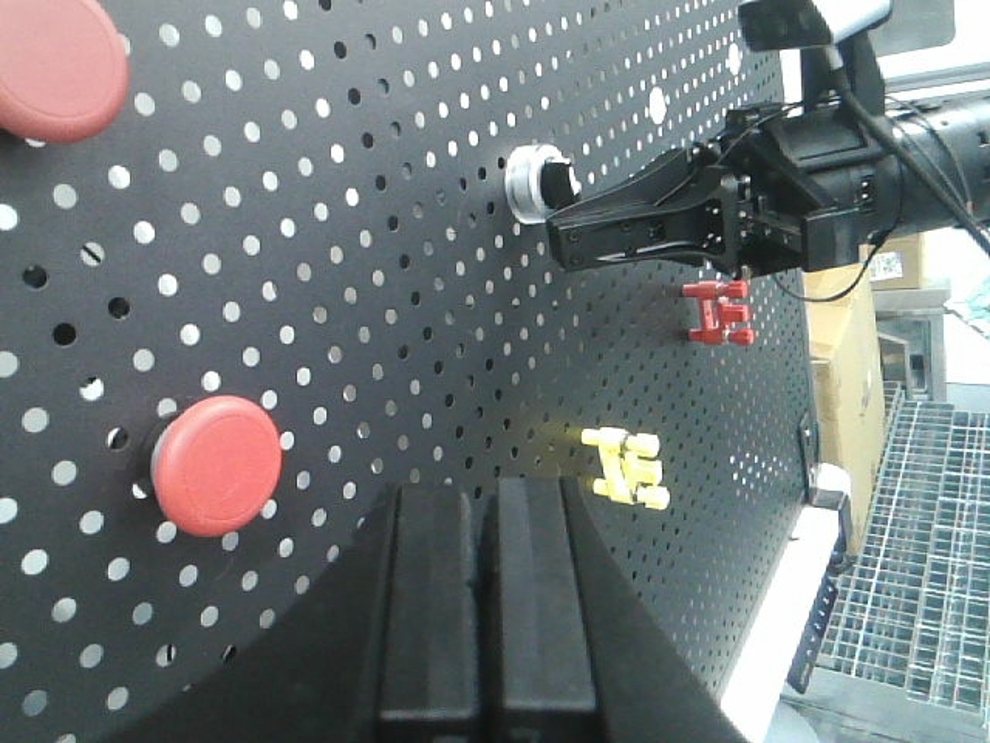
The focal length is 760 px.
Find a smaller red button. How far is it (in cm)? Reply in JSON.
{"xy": [218, 465], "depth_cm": 21.6}
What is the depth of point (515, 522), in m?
0.094
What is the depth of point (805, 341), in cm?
77.8
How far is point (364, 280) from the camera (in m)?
0.279
